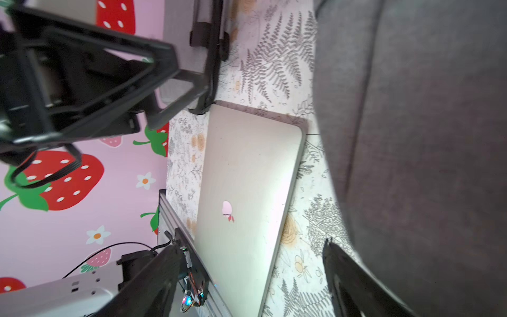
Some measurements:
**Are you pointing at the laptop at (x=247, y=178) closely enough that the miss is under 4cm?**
no

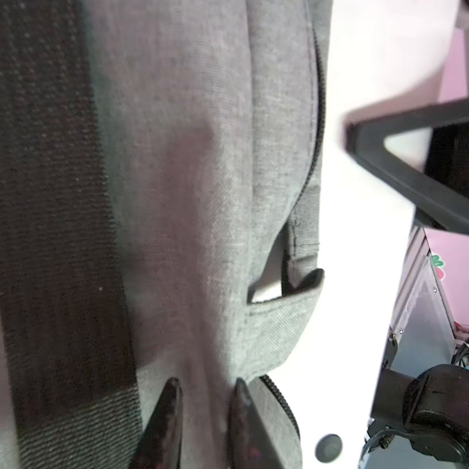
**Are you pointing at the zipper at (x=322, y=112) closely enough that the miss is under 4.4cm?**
no

